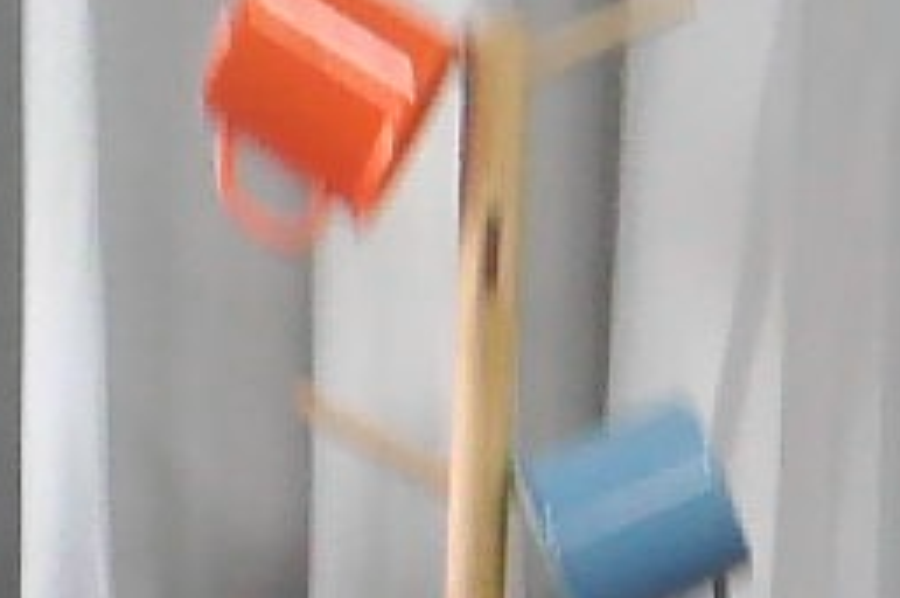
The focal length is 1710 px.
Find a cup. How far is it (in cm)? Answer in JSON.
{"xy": [327, 71], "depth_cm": 56.8}
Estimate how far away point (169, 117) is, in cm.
78.8
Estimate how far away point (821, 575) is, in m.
0.744
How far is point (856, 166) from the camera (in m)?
0.717
